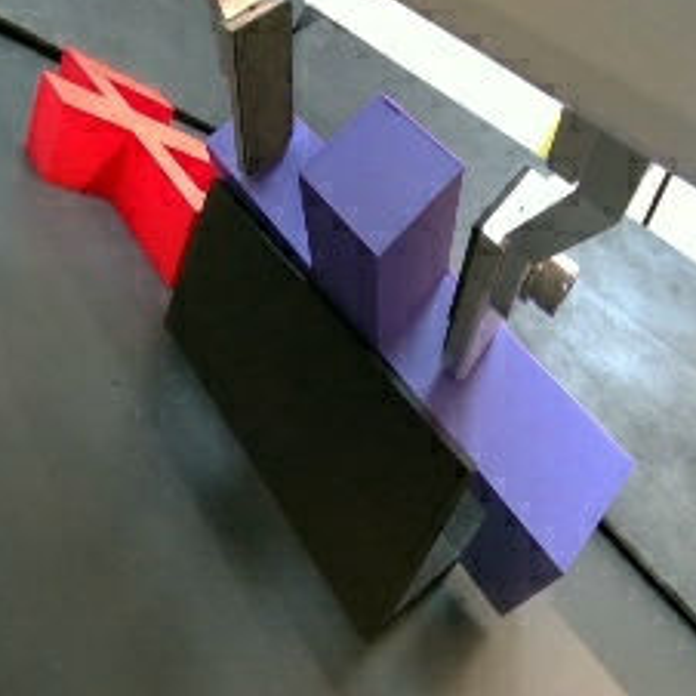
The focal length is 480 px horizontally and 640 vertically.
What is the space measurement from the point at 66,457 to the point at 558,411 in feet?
0.421

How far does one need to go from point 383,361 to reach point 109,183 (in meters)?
0.175

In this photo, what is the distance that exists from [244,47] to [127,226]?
0.128 m

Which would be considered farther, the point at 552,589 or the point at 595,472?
the point at 552,589

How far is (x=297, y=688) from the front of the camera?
113 mm

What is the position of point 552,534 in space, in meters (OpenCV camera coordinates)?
(0.050, 0.034, 0.120)

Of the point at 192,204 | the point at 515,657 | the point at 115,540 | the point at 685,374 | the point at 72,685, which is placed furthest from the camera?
the point at 685,374

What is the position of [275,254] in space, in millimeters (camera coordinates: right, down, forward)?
(-24, -23, 156)

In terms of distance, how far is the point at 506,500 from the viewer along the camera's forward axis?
0.123m

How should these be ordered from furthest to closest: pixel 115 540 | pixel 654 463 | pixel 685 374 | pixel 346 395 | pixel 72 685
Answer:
1. pixel 685 374
2. pixel 654 463
3. pixel 346 395
4. pixel 115 540
5. pixel 72 685

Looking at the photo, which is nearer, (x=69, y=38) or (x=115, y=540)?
(x=115, y=540)

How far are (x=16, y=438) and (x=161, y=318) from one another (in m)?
0.081

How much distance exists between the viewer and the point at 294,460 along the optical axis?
15.1cm

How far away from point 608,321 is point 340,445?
0.308 m

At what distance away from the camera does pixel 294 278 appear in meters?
0.152

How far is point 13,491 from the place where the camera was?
0.104m

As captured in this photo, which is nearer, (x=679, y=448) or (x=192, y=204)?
(x=192, y=204)

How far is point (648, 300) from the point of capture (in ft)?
1.248

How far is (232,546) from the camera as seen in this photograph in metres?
0.131

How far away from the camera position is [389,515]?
0.133 meters

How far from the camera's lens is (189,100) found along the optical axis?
1.500 ft

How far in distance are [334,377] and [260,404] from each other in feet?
0.101

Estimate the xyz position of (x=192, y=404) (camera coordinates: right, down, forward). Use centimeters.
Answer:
(-5.3, 1.5, 16.3)
